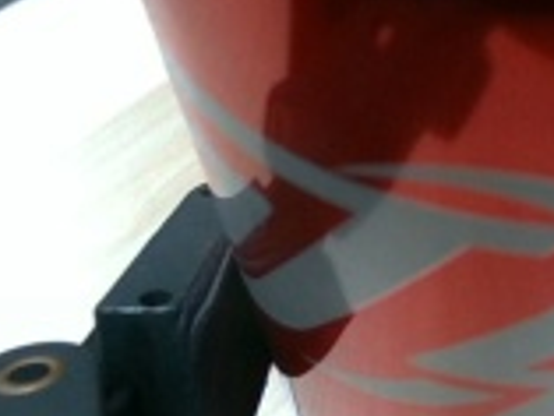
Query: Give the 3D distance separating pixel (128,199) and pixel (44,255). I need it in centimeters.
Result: Straight line: 4.2 cm.
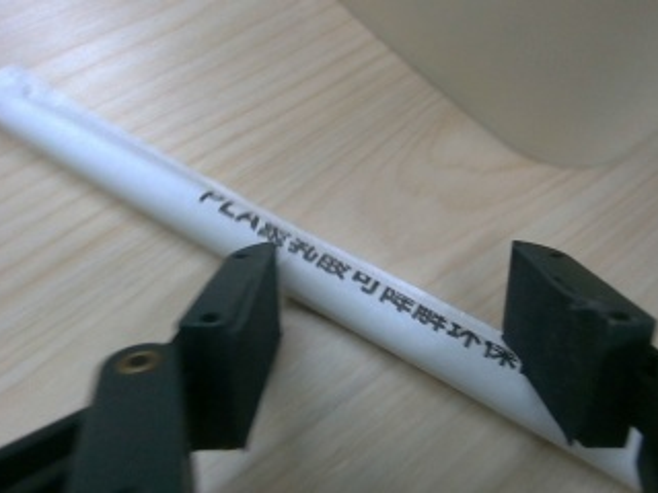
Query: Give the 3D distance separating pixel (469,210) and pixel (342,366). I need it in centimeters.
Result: Straight line: 5.5 cm.
